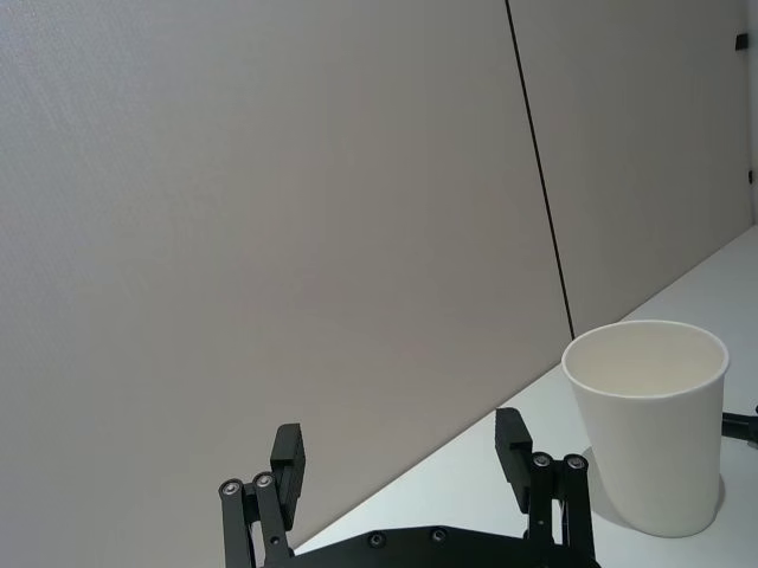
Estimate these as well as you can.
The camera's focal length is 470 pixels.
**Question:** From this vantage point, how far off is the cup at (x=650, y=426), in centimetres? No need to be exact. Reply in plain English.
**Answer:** The cup at (x=650, y=426) has a depth from the camera of 25 cm.

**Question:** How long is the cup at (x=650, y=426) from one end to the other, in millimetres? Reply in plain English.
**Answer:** Based on the photo, the length of the cup at (x=650, y=426) is estimated at 133 mm.

